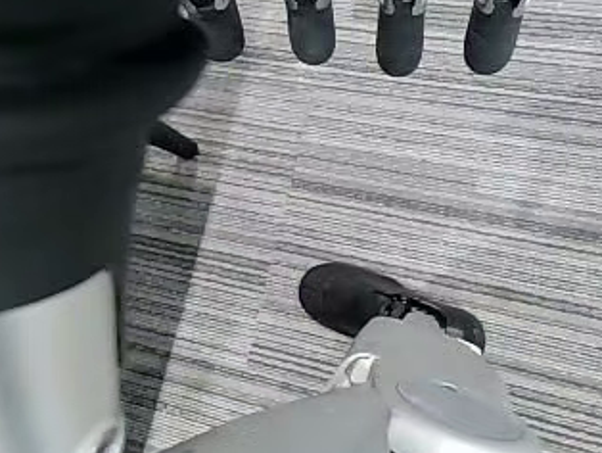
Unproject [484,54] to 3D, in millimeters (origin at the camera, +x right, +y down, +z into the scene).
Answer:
(51, -48, 165)

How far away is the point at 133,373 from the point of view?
2.314ft

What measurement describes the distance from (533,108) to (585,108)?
5.0 centimetres

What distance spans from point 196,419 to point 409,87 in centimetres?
42.4

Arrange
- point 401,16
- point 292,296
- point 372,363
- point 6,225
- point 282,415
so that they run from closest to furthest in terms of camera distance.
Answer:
1. point 6,225
2. point 401,16
3. point 282,415
4. point 372,363
5. point 292,296

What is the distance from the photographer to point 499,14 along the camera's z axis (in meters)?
0.150

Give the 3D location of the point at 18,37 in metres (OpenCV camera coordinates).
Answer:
(-0.024, -0.016, 0.054)

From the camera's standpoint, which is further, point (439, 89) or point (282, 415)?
point (439, 89)

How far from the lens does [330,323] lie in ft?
2.021

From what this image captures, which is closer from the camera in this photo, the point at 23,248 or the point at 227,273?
the point at 23,248

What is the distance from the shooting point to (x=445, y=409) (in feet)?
0.898

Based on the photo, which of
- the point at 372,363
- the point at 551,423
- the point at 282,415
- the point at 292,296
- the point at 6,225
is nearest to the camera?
the point at 6,225

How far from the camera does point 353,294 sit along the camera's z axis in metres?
0.600

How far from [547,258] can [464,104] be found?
179mm

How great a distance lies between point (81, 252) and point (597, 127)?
0.608 meters

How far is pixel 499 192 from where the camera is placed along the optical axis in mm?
600

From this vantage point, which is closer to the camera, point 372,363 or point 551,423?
point 372,363

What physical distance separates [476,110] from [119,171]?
1.958ft

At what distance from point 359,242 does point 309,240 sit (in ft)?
0.182

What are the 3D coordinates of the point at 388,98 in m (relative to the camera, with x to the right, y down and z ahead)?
(0.096, -0.139, 0.649)

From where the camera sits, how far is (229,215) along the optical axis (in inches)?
27.22

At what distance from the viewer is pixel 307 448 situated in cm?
19.5

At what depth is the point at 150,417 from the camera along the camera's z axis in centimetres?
68.9
